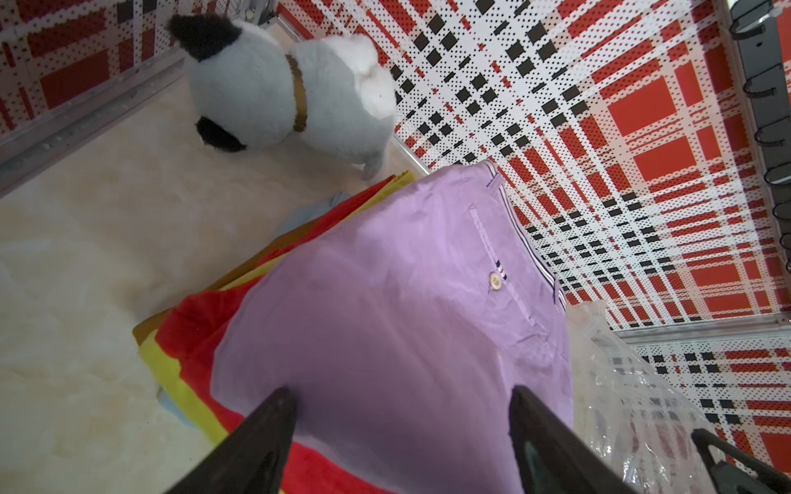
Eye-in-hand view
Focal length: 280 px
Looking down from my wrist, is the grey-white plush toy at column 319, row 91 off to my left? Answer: yes
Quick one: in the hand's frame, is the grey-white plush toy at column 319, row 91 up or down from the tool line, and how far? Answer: Up by 9.1 cm.
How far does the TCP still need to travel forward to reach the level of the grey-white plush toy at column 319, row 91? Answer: Roughly 30.3 cm.
